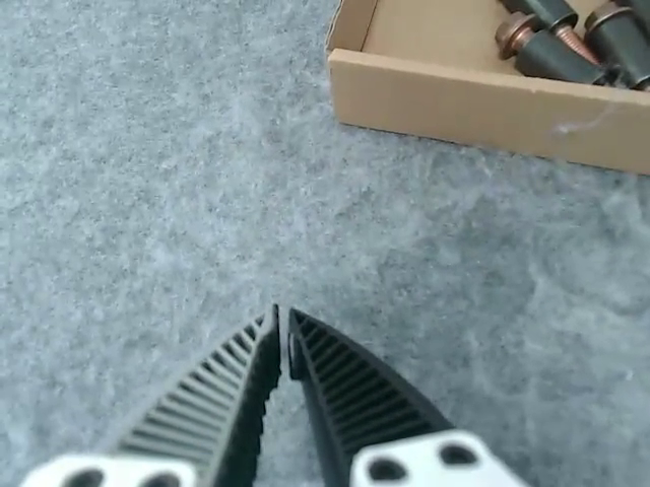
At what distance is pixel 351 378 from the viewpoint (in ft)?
0.314

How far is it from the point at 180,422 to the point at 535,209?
156mm

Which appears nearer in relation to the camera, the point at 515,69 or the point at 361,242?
the point at 361,242

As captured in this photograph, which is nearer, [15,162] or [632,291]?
[632,291]

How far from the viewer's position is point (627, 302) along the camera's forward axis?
166 mm

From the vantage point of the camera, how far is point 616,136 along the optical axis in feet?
0.546

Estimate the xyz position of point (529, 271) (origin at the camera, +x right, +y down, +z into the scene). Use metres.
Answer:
(0.078, 0.010, 0.174)

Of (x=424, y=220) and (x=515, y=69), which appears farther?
(x=515, y=69)

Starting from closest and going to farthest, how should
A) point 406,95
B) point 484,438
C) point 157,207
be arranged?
1. point 484,438
2. point 406,95
3. point 157,207

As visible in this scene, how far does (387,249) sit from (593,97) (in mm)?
86

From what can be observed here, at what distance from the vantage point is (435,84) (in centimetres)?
16.5

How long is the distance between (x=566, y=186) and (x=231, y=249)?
0.453 ft

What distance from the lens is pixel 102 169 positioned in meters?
0.209

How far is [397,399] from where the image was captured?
0.088 meters

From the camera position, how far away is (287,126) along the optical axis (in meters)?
0.209

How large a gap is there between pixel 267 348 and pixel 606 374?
123mm

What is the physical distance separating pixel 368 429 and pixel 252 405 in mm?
24

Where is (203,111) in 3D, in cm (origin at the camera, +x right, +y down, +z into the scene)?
(-5.7, -6.3, 21.7)

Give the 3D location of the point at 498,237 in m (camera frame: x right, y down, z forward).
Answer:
(0.068, -0.003, 0.180)

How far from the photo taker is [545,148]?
182 millimetres

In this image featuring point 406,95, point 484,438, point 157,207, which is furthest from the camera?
point 157,207

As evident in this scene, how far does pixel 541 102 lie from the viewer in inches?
6.20
